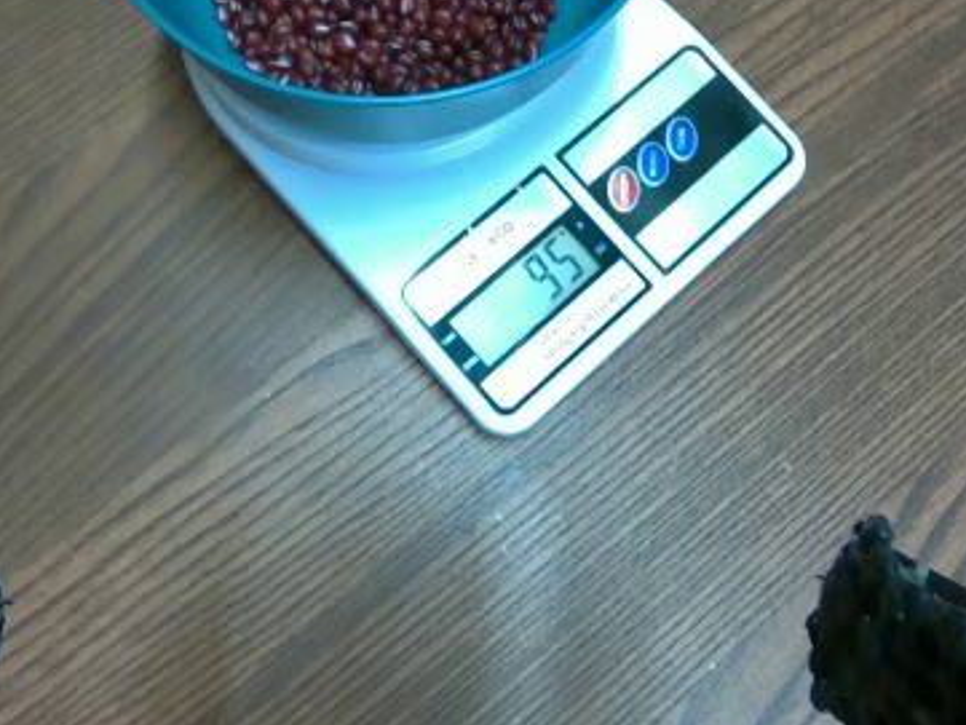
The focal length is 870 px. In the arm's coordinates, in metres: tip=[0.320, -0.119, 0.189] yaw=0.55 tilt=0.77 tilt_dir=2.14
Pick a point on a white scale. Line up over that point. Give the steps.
White scale: pixel (523, 231)
Spot straight below the gripper: (432, 568)
Error right in the image ≈ 0.030 m
Error up in the image ≈ 0.107 m
Image right, in the arm's axes = (cos(yaw), sin(yaw)) = (cos(0.55), sin(0.55)) = (0.853, 0.523)
Image up, in the arm's axes = (-sin(yaw), cos(yaw)) = (-0.523, 0.853)
Move = error right × image right + error up × image up = 0.030 × (0.853, 0.523) + 0.107 × (-0.523, 0.853) = (-0.030, 0.107) m
New position = tip + move = (0.320, -0.119) + (-0.030, 0.107) = (0.290, -0.012) m
Distance to move = √((-0.030)² + 0.107²) = 0.111 m
Lined up already (within 0.02 m)? 0.111 ≥ 0.02, so no
